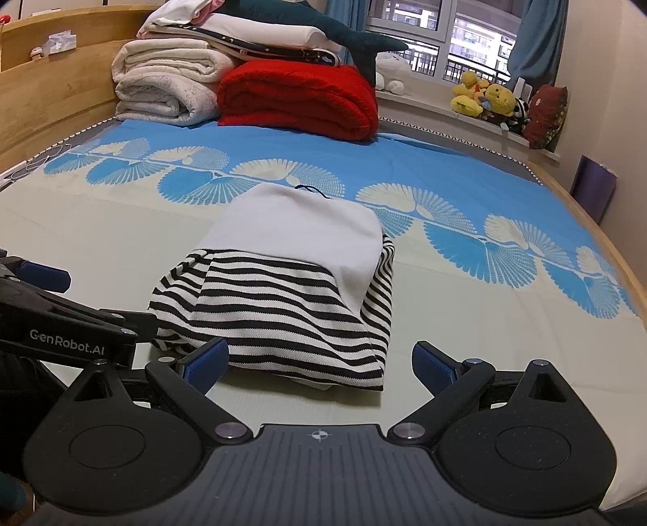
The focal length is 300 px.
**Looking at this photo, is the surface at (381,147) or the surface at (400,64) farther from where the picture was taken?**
The surface at (400,64)

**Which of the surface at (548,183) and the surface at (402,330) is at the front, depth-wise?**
The surface at (402,330)

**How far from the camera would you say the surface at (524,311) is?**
About 419 mm

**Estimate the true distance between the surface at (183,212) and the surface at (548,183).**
About 1406 mm

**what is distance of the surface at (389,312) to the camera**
About 373 mm

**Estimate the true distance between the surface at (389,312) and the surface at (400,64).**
About 1444 mm

